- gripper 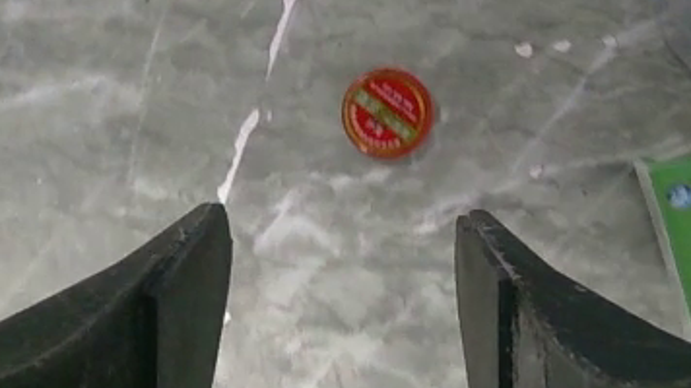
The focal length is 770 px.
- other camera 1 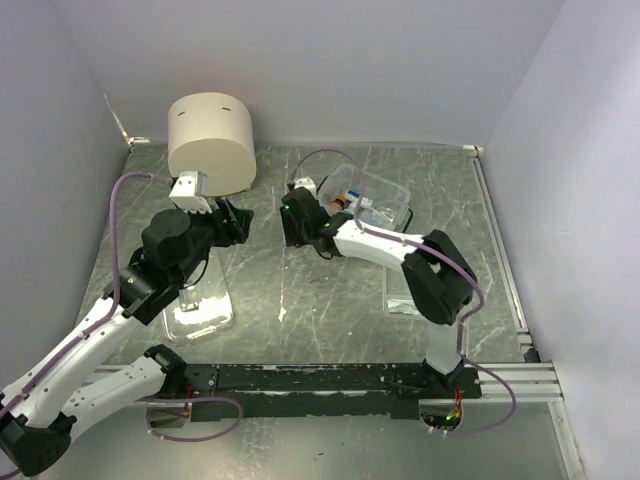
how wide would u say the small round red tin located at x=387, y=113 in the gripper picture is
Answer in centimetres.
2.6 centimetres

